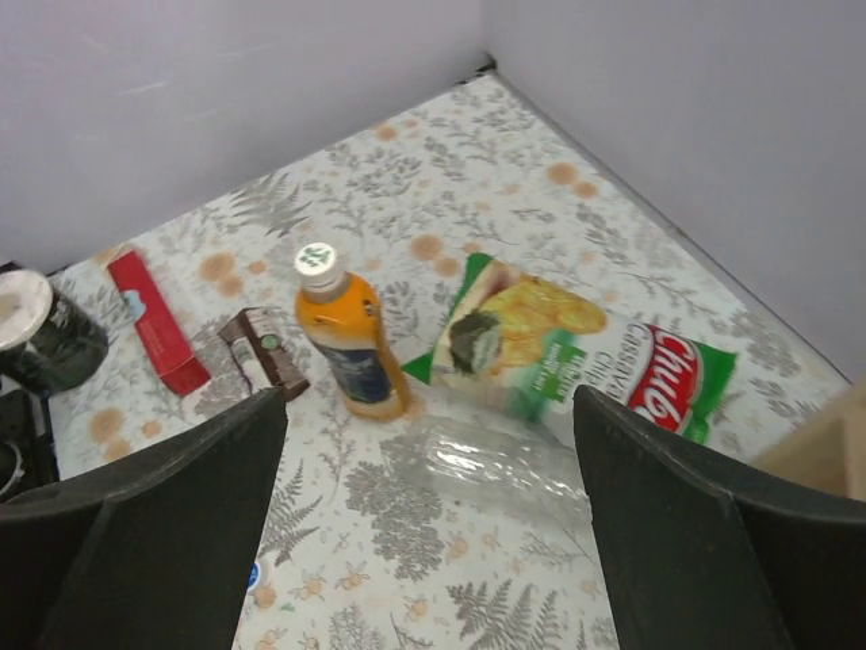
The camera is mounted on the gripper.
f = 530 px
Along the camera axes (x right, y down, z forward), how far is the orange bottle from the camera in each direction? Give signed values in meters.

(-0.063, 0.006, 0.392)

